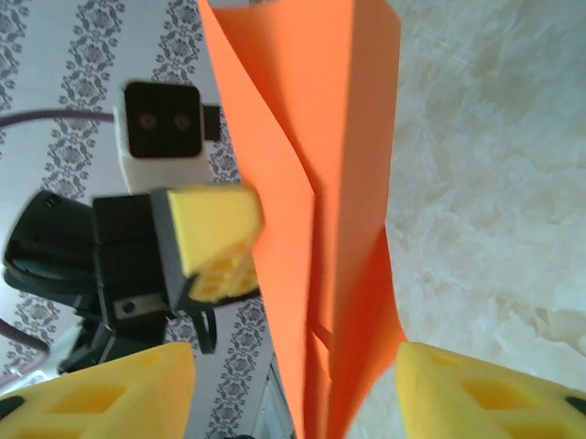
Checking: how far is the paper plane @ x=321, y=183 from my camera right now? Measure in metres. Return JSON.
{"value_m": 0.108}

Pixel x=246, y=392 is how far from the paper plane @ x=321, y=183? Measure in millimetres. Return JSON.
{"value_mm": 771}

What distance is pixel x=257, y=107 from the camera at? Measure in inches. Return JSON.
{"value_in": 4.8}

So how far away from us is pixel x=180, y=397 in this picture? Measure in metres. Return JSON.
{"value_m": 0.085}

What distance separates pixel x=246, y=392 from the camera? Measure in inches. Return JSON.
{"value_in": 30.4}

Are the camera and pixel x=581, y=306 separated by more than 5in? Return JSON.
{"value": true}

